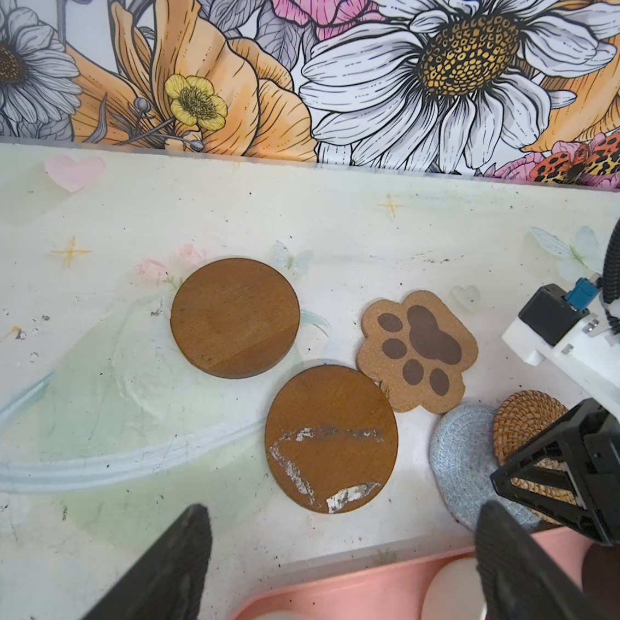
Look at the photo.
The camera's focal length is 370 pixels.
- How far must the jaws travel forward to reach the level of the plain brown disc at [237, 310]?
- Approx. 9.3 inches
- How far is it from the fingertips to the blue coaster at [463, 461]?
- Approx. 10.0 inches
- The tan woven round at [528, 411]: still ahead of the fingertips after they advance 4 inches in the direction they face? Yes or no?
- Yes
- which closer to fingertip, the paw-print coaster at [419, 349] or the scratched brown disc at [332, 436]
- The scratched brown disc
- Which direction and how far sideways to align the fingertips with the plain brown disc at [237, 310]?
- Left 3.7 inches
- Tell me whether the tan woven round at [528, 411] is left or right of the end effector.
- Right
